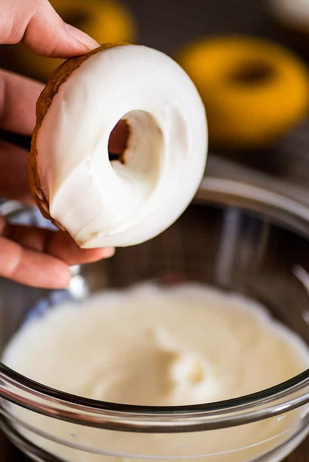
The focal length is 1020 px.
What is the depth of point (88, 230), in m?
0.37
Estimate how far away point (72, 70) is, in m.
0.36
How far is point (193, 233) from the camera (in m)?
0.49
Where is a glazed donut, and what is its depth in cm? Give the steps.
Pixel: (144, 158)
Endpoints: (93, 246), (142, 47)
Size in pixels = √((142 − 93)² + (246 − 47)²) = 205 px
Actual size ≈ 7.3 cm
Distance from the camera = focal length × actual size ÷ size in pixels = 1020 × 7.3 ÷ 205 = 36.3 cm
